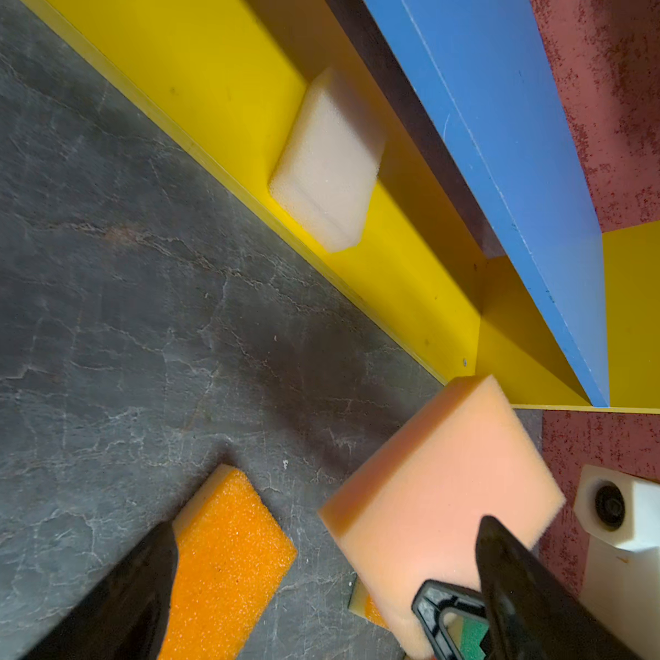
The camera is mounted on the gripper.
- Which sideways nudge to the peach foam block sponge at pixel [460, 466] is the risky one with the cream foam block sponge at pixel [325, 175] nearby, right or left from the camera's view?
- Left.
- If a vertical crop line were drawn between the cream foam block sponge at pixel [325, 175] and the peach foam block sponge at pixel [460, 466], which side, left or right, should you keep to retain the peach foam block sponge at pixel [460, 466]?
- Right.
